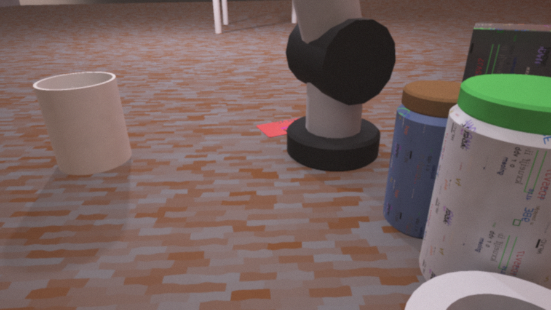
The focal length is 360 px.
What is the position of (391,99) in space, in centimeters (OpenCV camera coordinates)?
(22.3, -10.6, 68.9)

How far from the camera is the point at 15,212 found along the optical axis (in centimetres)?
36.5

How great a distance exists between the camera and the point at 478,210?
0.700 ft

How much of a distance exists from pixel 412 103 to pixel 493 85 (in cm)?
6.5

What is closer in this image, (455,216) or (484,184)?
(484,184)

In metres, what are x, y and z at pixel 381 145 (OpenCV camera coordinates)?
(0.148, -0.013, 0.500)

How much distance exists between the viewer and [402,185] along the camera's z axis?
0.303 meters

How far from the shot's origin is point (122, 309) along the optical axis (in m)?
0.254

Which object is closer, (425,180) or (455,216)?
(455,216)

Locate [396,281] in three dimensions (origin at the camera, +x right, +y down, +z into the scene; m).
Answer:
(0.092, 0.097, 0.274)

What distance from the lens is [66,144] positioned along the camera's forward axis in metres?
0.417

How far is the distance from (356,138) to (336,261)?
7.18 inches

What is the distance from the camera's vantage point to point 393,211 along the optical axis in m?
0.320

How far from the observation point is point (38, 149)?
19.85 inches

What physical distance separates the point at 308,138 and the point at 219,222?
156 mm

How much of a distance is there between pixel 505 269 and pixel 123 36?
1.697m

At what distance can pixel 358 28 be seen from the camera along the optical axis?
1.211 ft

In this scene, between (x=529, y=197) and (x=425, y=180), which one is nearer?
(x=529, y=197)

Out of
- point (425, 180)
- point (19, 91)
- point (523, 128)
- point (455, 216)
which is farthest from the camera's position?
point (19, 91)

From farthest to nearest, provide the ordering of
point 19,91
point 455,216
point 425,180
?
1. point 19,91
2. point 425,180
3. point 455,216

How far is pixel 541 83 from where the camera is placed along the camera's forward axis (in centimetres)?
22.0

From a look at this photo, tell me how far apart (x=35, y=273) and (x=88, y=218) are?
0.074 metres

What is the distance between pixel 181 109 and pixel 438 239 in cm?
51.9
